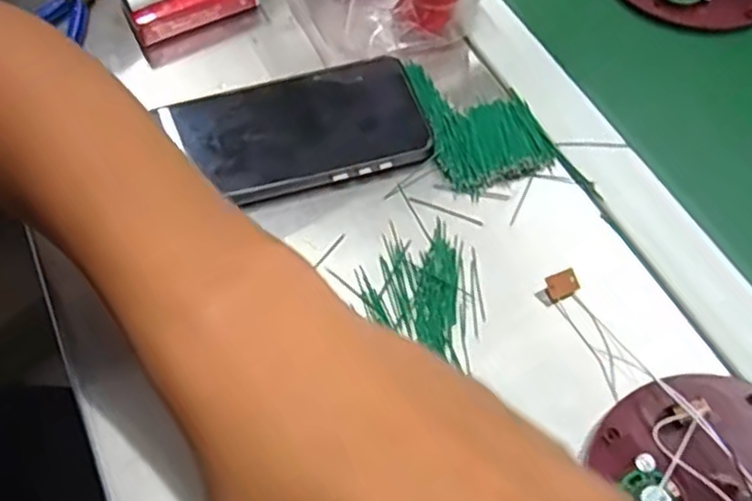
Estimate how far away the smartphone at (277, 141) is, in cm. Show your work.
Edge pixels: (188, 157), (417, 103)
True size parallel to the image plane ≈ 14.3 cm
Size in the image = √((417 − 188)² + (157 − 103)²) = 235 px
Focal length ≈ 700 px
Distance from the camera = focal length × true size ÷ size in the image = 700 × 14.3 ÷ 235 = 42.6 cm
